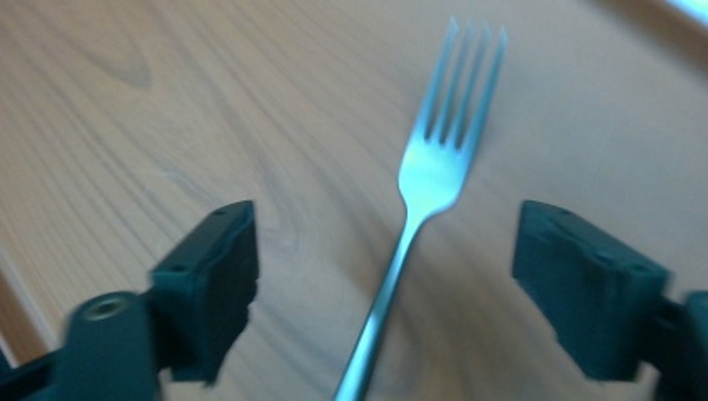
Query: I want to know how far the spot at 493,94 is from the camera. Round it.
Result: 14 cm
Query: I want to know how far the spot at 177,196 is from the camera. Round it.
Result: 16 cm
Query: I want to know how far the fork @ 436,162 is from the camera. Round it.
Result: 14 cm
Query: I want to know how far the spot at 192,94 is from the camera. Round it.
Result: 16 cm
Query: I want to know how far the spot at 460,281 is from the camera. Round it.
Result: 13 cm
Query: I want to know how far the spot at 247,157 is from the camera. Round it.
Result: 15 cm
